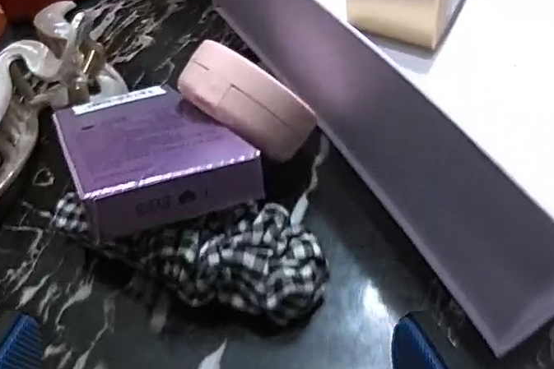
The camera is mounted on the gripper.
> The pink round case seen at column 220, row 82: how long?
4.7cm.
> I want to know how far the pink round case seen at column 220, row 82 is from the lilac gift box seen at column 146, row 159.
3.8cm.
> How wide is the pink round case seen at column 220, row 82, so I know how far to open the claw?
2.1cm.
